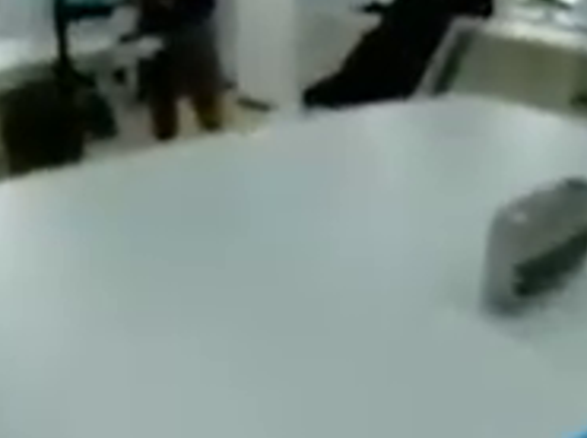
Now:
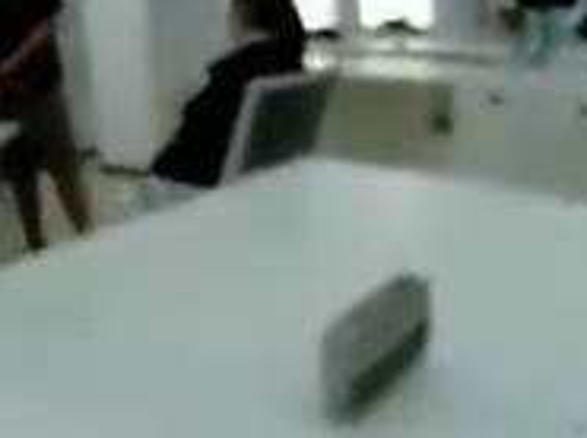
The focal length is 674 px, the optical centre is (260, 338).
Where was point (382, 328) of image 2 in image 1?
[550, 222]
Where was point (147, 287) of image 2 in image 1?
[295, 177]
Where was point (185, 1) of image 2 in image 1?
out of view
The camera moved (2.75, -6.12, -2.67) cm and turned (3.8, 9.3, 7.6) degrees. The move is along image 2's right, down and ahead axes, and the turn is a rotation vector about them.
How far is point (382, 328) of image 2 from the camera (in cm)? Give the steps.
Same point in image 1: (550, 222)
Lens distortion: too large to triangulate
Depth ≈ 46.7 cm
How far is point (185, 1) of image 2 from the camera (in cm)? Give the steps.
Same point in image 1: out of view, so can't triangulate
Depth ≈ 359.8 cm
